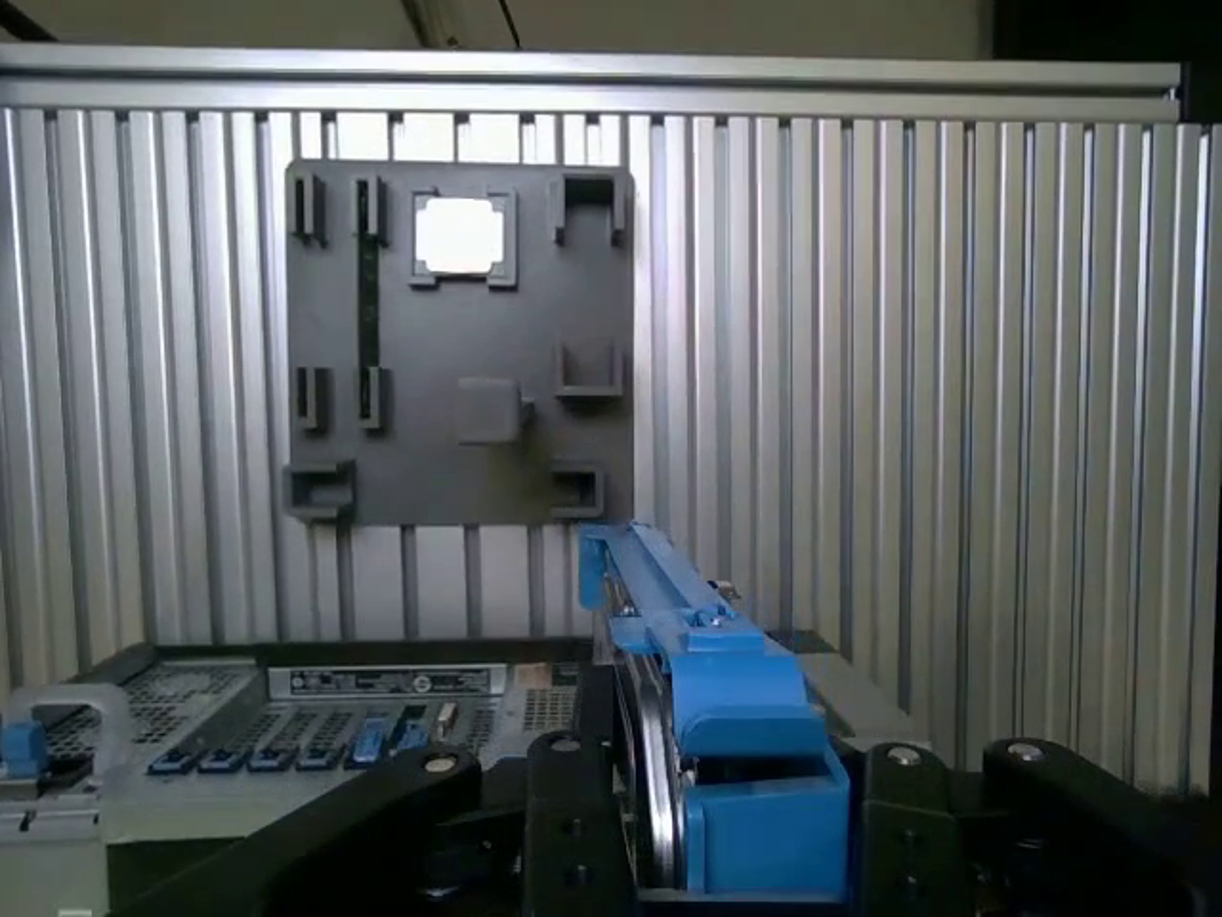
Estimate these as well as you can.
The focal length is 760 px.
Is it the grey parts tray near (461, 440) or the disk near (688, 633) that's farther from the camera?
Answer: The grey parts tray.
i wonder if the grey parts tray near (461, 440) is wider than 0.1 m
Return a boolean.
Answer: True
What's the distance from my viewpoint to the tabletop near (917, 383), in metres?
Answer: Roughly 0.482 m.
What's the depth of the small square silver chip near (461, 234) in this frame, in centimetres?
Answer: Roughly 44.0 cm.
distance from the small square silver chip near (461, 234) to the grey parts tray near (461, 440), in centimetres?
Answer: Roughly 17.2 cm.
